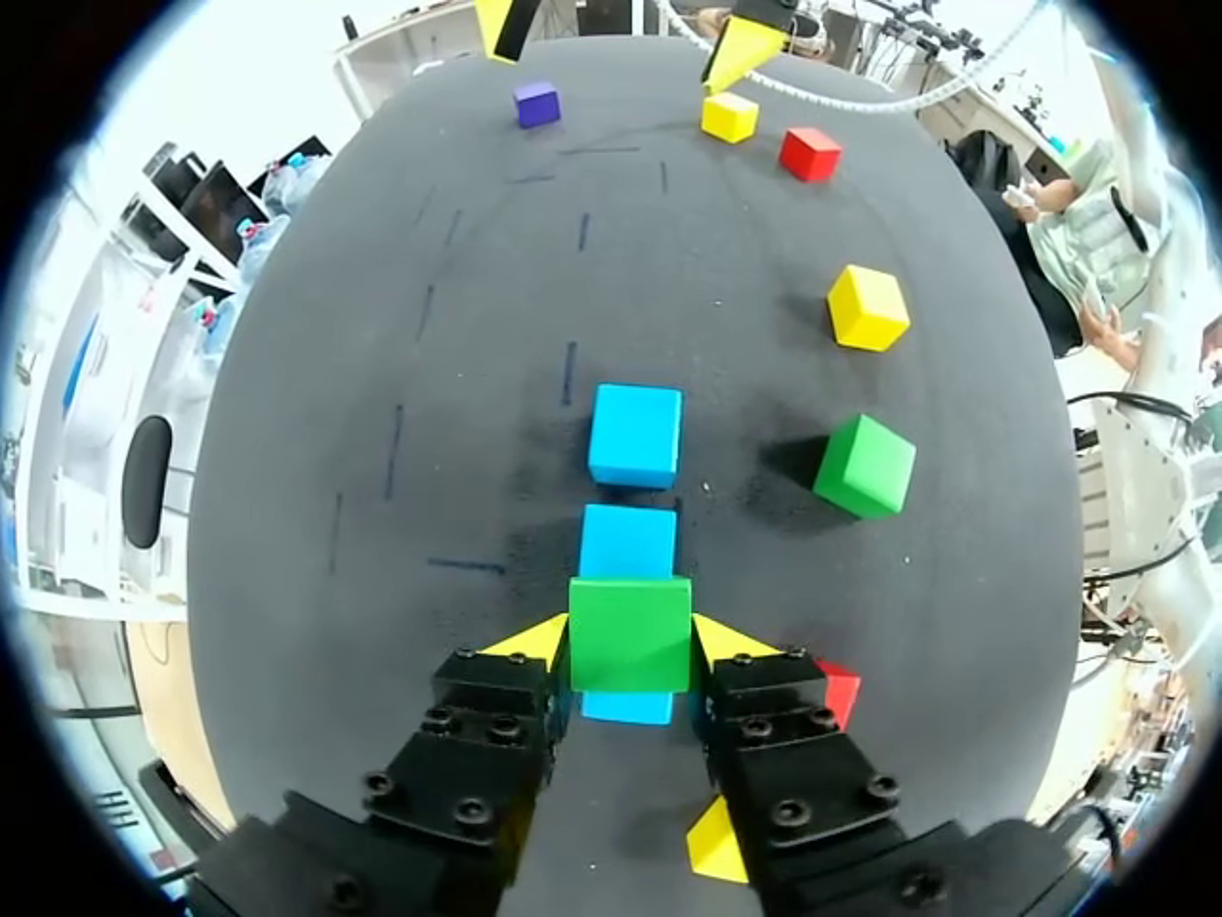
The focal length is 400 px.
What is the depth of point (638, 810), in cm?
12.9
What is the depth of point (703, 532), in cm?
15.8
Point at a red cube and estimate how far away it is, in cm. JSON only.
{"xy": [808, 151], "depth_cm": 18.4}
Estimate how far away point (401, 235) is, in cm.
20.1
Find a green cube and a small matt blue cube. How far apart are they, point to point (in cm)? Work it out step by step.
Green cube: at (631, 625), depth ≈ 9.4 cm
Small matt blue cube: at (634, 444), depth ≈ 13.6 cm
Offset across the image ≈ 4.7 cm
Depth offset = 13.6 - 9.4 = 4.2 cm
Distance = √(offset across the image² + depth offset²) = √(4.7² + 4.2²) = 6.3 cm
